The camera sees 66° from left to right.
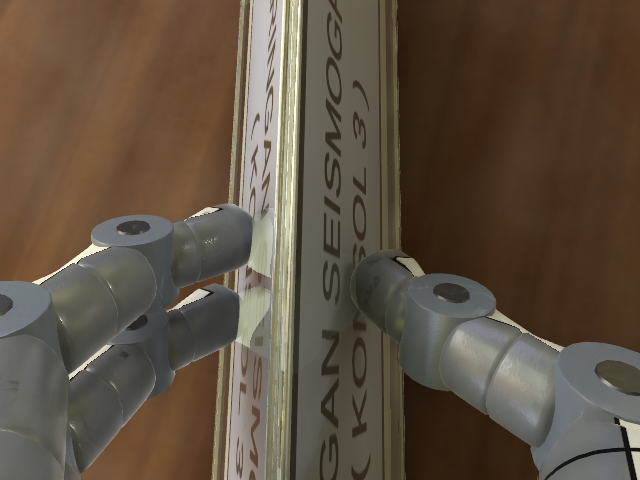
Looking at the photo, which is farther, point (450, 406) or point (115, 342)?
point (450, 406)

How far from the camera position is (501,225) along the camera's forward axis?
16.8cm

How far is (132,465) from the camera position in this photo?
0.157 m

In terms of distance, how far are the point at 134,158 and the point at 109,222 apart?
0.278 ft

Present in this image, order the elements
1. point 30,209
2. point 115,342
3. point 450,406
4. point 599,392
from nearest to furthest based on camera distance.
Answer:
point 599,392
point 115,342
point 450,406
point 30,209

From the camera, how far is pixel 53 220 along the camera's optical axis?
0.177 meters

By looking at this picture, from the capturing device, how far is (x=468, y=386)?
9.2cm

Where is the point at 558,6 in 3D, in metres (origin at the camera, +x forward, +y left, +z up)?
(0.186, -0.090, 0.088)

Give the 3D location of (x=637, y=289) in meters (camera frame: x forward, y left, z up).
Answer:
(0.161, -0.104, -0.016)

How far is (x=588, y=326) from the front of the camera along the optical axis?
160 millimetres

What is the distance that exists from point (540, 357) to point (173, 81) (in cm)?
16.0

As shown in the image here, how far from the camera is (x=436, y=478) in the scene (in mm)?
152

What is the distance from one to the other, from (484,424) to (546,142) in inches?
3.89

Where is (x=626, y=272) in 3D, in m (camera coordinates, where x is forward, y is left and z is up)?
(0.163, -0.102, -0.011)

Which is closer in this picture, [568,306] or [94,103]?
[568,306]

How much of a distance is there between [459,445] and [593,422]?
0.299 feet

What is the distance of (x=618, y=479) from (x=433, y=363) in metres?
0.042

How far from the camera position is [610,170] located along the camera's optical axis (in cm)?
17.1

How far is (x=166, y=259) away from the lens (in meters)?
0.101

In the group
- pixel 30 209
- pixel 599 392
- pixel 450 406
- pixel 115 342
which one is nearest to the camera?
pixel 599 392

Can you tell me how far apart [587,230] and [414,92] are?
3.03 inches

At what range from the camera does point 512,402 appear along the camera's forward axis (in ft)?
0.281

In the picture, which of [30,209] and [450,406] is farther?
[30,209]
